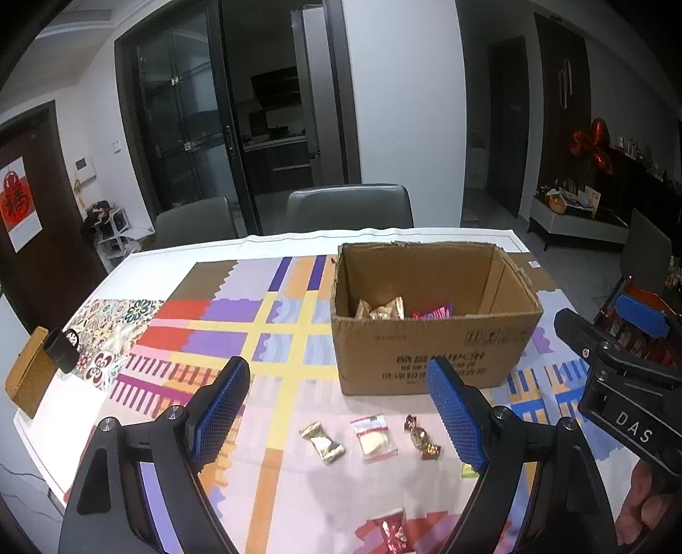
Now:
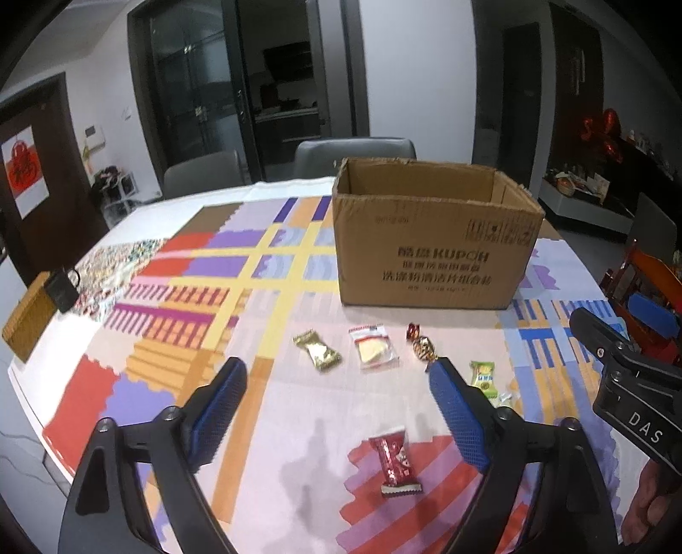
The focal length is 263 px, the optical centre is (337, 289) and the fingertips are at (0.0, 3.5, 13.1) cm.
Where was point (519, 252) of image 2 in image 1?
[515, 347]
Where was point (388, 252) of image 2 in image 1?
[387, 360]
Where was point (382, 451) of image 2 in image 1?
[383, 530]
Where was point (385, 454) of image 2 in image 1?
[386, 532]
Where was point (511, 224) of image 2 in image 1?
[508, 328]
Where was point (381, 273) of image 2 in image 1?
[380, 375]
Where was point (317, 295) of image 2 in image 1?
[318, 383]
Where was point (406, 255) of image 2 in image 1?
[404, 362]
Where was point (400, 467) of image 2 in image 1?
[398, 542]
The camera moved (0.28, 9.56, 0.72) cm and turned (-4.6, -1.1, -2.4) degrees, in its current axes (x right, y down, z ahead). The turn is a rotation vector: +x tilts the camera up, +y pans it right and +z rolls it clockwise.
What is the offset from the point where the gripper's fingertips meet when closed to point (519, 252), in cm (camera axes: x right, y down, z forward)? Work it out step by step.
Same point in image 1: (515, 347)
Lens distortion: too large to triangulate
Estimated depth ≈ 23.9 cm
Right of the camera ≈ 20.1 cm
Down from the camera ≈ -4.2 cm
Offset = (right, down, depth) − fingertips = (20.1, -4.2, 23.9) − (0.0, 3.5, 13.1) = (20.1, -7.7, 10.8) cm
Between the fingers? no
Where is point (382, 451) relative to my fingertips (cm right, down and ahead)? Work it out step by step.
Same point in image 1: (383, 530)
Lens distortion: too large to triangulate
Estimated depth ≈ 19.3 cm
Right of the camera ≈ 3.8 cm
Down from the camera ≈ 13.9 cm
Offset = (right, down, depth) − fingertips = (3.8, 13.9, 19.3) − (0.0, 3.5, 13.1) = (3.8, 10.4, 6.2) cm
Between the fingers? no
